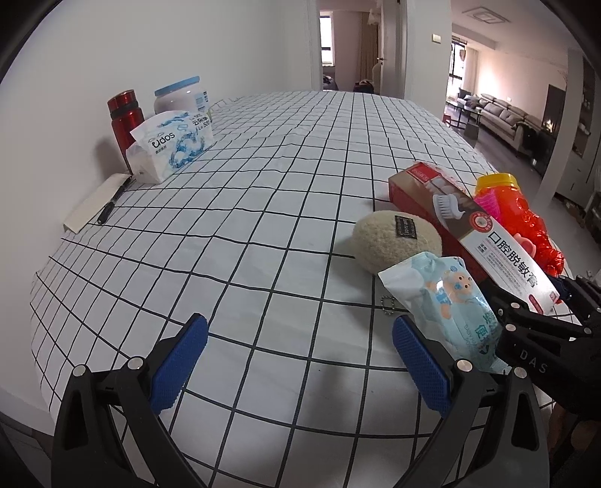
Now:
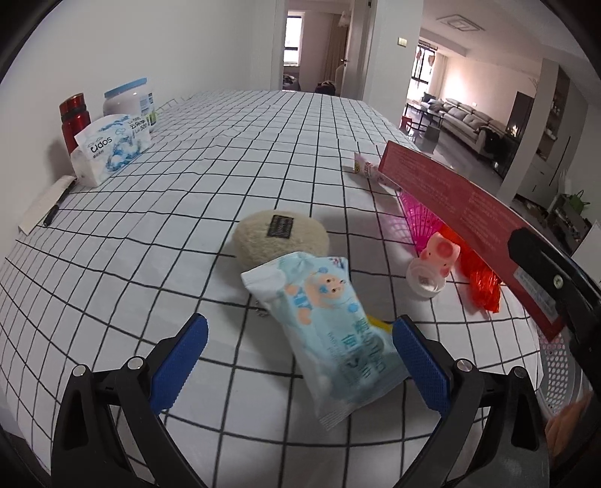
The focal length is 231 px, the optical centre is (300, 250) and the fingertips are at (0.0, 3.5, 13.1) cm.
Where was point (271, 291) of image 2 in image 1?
[413, 289]
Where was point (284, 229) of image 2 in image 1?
[409, 229]
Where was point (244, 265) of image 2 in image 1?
[369, 265]
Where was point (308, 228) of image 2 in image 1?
[426, 228]
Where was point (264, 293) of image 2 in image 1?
[406, 292]
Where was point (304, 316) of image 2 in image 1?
[445, 311]
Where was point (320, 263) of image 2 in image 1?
[448, 262]
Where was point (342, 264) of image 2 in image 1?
[461, 263]
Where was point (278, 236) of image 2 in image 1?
[407, 236]
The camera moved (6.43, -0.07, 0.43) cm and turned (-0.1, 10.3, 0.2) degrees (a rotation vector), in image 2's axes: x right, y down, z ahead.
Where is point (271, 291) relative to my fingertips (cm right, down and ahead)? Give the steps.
Match in image 1: (413, 289)
Lens distortion: too large to triangulate
Depth ≈ 14.0 cm
Right of the camera = (x - centre x) * depth / focal length = (271 - 300) * 14.0 / 231 = -1.8 cm
Down from the camera = (y - centre y) * depth / focal length = (291 - 250) * 14.0 / 231 = 2.5 cm
Offset = (right, down, depth) - fingertips = (-1.8, 2.5, 14.0) - (0.0, 3.5, 13.1) = (-1.8, -1.0, 0.9) cm
Between the fingers? maybe
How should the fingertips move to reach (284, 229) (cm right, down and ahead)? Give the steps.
Match in image 1: (409, 229)
Lens distortion: too large to triangulate
Depth ≈ 16.8 cm
Right of the camera = (x - centre x) * depth / focal length = (284 - 300) * 16.8 / 231 = -1.2 cm
Down from the camera = (y - centre y) * depth / focal length = (229 - 250) * 16.8 / 231 = -1.5 cm
Offset = (right, down, depth) - fingertips = (-1.2, -1.5, 16.8) - (0.0, 3.5, 13.1) = (-1.2, -5.0, 3.7) cm
Between the fingers? no
